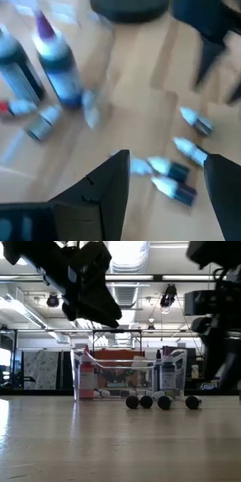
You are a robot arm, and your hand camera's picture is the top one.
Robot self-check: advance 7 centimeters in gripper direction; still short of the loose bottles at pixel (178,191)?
Yes.

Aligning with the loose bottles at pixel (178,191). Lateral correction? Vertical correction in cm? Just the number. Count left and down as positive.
(-1.9, 8.8)

